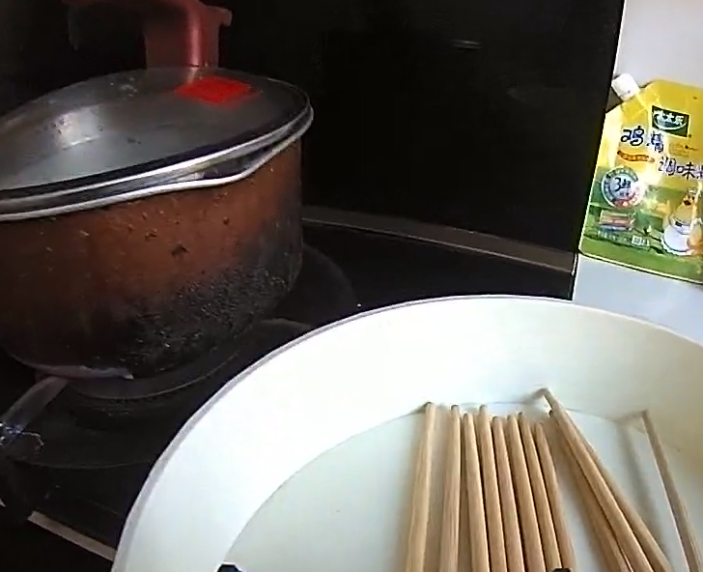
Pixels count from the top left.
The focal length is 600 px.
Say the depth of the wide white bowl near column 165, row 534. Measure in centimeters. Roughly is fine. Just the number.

17

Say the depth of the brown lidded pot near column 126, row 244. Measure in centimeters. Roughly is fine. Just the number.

22

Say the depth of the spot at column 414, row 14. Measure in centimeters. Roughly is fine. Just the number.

44

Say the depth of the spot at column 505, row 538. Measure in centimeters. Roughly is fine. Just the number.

21

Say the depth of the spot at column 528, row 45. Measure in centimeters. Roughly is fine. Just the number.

42

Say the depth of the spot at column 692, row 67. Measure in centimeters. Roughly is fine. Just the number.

44

